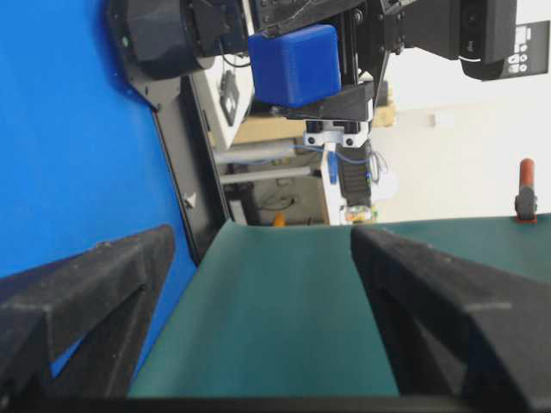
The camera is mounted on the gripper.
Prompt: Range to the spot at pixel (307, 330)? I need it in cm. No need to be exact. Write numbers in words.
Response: seventy-two centimetres

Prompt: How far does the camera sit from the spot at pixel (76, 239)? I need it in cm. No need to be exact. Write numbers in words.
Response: fifty-eight centimetres

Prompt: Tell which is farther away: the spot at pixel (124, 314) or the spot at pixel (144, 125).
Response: the spot at pixel (144, 125)

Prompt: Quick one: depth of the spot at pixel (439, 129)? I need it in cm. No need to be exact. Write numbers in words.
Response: two hundred fifty-seven centimetres

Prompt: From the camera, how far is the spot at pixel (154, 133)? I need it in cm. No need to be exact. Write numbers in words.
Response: seventy-five centimetres

